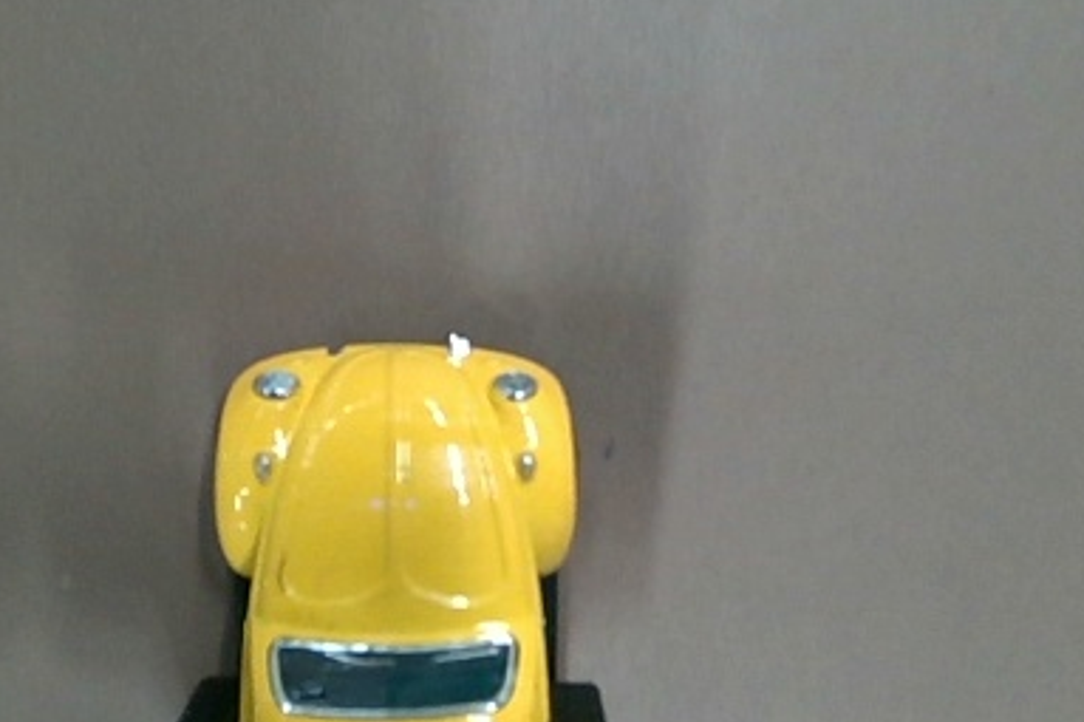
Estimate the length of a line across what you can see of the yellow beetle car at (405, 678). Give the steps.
Real span ≈ 3.6 cm
Edge pixels: (241, 678), (547, 678)
Span in pixels = 547 - 241 = 306 px
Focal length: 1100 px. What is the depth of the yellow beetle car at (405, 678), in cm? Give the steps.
Distance = focal length * real span / span in pixels = 1100 * 3.6 / 306 = 12.9 cm
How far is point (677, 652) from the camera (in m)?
0.166
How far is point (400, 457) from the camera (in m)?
0.128
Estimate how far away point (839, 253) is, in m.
0.162
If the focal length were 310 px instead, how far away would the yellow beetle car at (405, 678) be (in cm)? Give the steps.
Distance = focal length * real span / span in pixels = 310 * 3.6 / 306 = 3.6 cm
